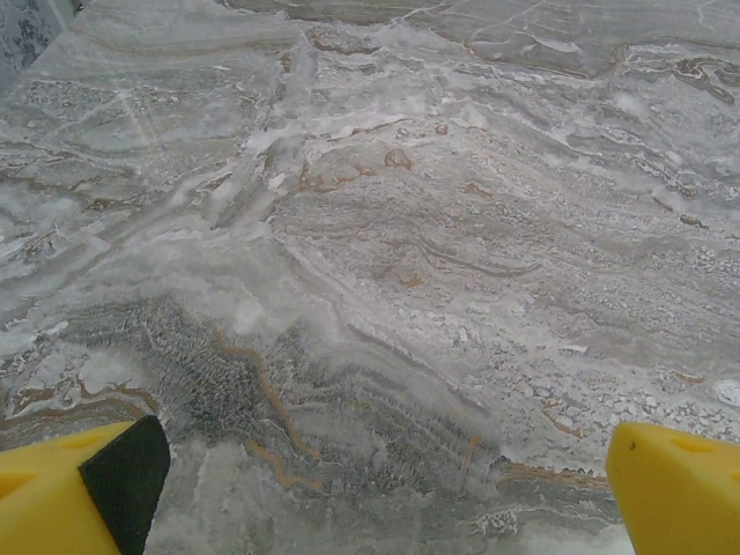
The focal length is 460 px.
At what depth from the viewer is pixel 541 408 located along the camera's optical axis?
0.510ft

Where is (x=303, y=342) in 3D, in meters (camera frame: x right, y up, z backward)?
(-0.027, -0.024, -0.171)

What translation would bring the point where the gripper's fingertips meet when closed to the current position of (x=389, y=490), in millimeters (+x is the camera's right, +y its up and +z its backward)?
(3, -31, -48)

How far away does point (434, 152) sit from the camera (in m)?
0.23

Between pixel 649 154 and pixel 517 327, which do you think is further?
pixel 649 154

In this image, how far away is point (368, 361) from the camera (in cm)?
16.6

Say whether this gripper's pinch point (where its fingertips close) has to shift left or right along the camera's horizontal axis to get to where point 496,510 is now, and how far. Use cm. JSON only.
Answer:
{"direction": "right", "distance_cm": 3.6}

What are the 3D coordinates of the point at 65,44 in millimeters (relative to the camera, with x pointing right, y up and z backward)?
(-209, 158, -303)

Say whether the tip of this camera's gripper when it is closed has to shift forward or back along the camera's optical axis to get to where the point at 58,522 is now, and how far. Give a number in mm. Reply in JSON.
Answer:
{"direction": "back", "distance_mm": 27}

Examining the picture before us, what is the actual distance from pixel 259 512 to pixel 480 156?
18.6 centimetres

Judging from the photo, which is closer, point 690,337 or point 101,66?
point 690,337

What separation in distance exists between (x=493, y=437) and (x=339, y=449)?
5.1 cm

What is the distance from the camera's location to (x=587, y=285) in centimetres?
18.5

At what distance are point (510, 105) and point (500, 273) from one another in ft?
0.39

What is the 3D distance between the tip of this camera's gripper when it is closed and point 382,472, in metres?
0.06

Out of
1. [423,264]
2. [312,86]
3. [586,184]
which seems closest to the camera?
[423,264]

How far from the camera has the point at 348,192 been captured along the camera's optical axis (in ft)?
0.71

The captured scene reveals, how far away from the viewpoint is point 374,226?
0.673 ft

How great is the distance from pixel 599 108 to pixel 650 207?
0.08 metres

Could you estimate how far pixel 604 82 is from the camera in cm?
27.0

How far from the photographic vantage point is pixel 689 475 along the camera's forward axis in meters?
0.07

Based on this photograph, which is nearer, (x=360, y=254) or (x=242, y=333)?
(x=242, y=333)

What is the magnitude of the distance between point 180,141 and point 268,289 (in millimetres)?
114

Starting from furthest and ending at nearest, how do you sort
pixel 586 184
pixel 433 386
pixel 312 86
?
pixel 312 86, pixel 586 184, pixel 433 386

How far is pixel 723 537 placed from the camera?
0.206ft

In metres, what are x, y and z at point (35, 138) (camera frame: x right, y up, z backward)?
(-0.186, 0.077, -0.245)

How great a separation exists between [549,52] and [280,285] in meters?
0.23
